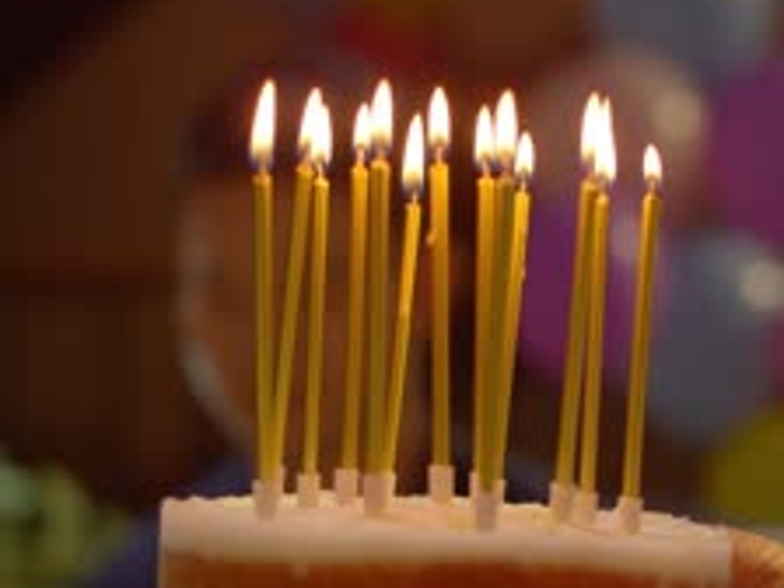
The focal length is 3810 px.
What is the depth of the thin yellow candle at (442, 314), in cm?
132.7
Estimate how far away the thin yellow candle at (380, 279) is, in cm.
127.0
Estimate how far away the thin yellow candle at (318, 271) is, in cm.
130.4
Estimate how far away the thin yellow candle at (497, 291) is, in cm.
126.7
